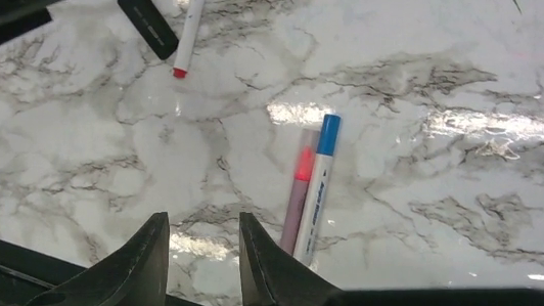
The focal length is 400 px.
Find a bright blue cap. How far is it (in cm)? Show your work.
Pixel: (332, 121)
Edge pixels: (324, 155), (334, 114)
Span in the image = √((334 − 324)² + (155 − 114)²) = 42 px
Physical span ≈ 3.1 cm
Depth = focal length × physical span / span in the image = 400 × 3.1 / 42 = 29.5 cm
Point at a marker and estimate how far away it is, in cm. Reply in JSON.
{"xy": [184, 50], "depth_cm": 34.8}
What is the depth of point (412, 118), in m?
0.282
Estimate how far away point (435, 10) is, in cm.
27.7
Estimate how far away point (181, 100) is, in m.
0.357
